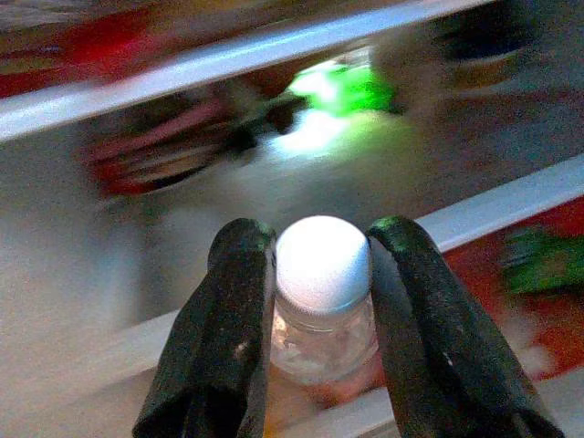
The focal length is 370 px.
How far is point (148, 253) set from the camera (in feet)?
1.120

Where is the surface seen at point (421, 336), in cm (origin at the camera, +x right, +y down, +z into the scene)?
(2.0, 1.9, 6.0)

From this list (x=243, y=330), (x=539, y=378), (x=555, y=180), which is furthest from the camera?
(x=539, y=378)

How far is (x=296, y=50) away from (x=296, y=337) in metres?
0.124

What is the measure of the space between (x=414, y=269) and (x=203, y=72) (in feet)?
0.430

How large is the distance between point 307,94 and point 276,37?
341 mm

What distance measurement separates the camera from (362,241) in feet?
0.311

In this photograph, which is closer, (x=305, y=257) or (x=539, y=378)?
(x=305, y=257)

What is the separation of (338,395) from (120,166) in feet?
1.098

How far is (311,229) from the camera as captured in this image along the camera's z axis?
9.8cm

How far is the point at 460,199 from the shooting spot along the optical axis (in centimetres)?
31.5

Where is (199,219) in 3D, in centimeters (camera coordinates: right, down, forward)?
(-9.8, 0.2, 38.1)

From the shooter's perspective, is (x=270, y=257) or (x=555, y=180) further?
(x=555, y=180)

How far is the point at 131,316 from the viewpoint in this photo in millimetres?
272

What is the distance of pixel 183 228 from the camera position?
1.221ft

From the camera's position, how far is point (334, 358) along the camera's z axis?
105 mm

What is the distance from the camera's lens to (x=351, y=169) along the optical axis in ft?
1.294
